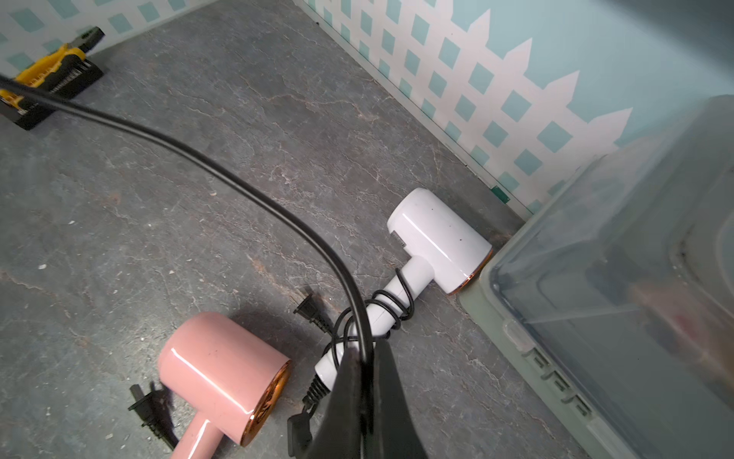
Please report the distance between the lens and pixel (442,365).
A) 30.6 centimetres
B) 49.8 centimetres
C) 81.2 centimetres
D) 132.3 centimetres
A
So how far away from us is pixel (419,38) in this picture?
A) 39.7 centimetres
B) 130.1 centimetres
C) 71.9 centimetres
A
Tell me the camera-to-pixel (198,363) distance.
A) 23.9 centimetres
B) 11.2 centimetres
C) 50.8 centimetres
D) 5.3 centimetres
A
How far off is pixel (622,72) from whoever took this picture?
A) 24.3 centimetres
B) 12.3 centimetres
A
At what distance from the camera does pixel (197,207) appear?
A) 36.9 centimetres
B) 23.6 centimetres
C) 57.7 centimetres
A
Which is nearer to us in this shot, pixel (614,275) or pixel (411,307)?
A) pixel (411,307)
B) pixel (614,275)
B
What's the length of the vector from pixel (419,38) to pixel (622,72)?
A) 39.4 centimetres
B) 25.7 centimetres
B
